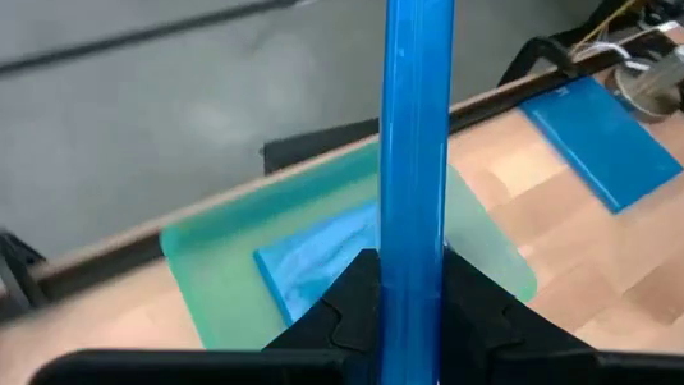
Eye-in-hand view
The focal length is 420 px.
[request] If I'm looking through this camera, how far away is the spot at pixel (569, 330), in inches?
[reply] I'd say 15.7 inches.
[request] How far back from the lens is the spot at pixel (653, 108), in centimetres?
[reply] Maybe 56.3 centimetres.
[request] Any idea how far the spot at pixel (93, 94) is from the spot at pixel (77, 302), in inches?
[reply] They're about 54.0 inches apart.
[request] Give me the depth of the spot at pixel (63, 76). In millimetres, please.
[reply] Somewhere near 1474 millimetres.
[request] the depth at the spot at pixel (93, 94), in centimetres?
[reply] It's 145.8 centimetres away.
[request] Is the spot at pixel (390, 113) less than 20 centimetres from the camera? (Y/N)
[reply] Y.
